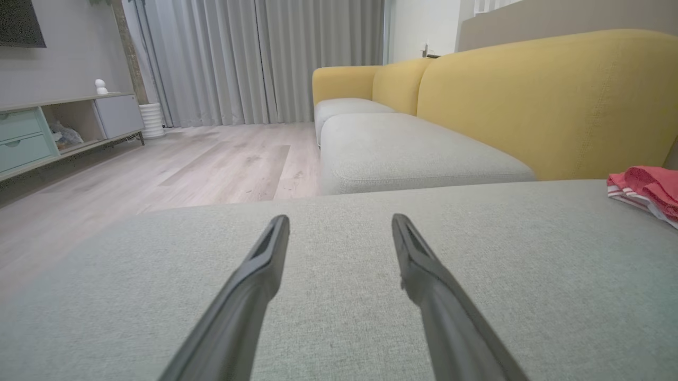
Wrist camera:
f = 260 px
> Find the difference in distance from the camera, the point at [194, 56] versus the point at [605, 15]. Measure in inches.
about 94.1 inches
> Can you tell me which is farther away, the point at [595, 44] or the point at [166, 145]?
the point at [166, 145]
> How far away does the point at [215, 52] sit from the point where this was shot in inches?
about 125.0 inches
